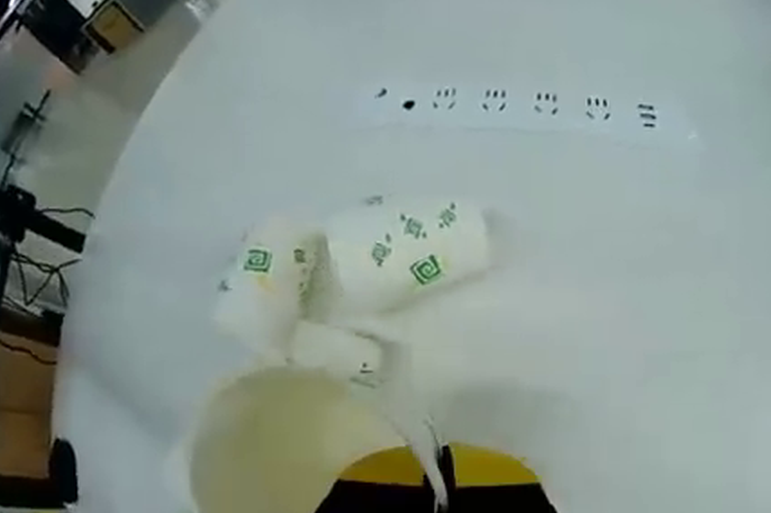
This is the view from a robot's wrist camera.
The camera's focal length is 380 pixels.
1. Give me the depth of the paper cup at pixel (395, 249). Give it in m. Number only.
0.195
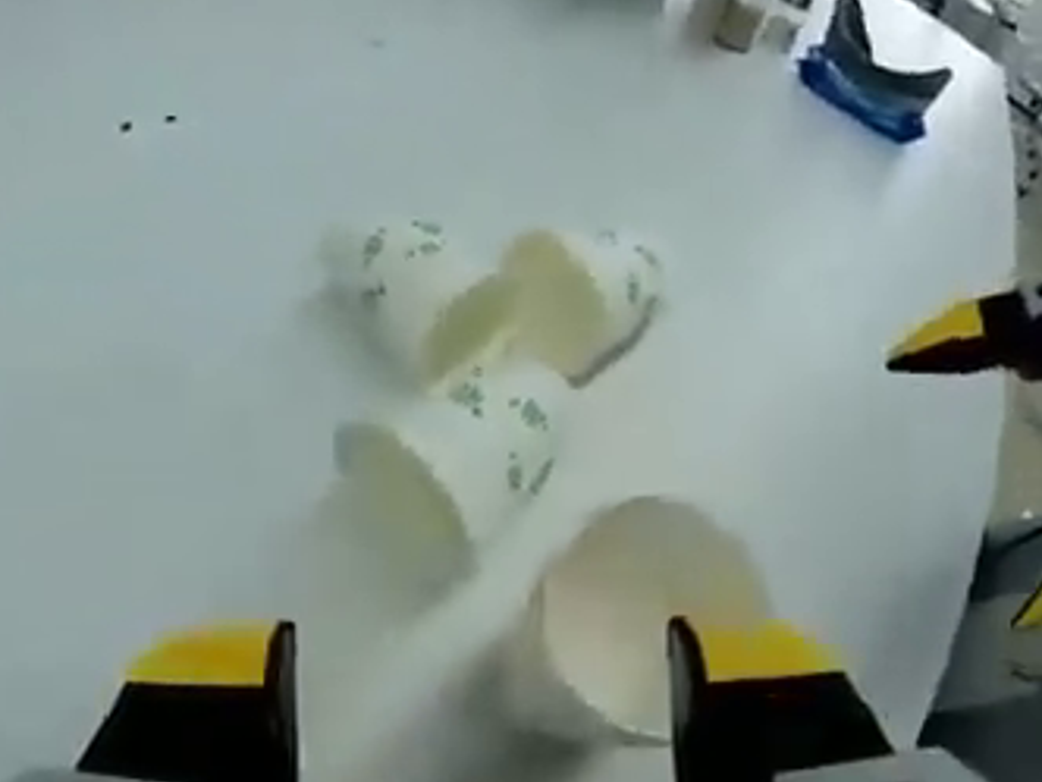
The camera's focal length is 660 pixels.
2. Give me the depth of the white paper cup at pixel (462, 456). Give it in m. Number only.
0.229
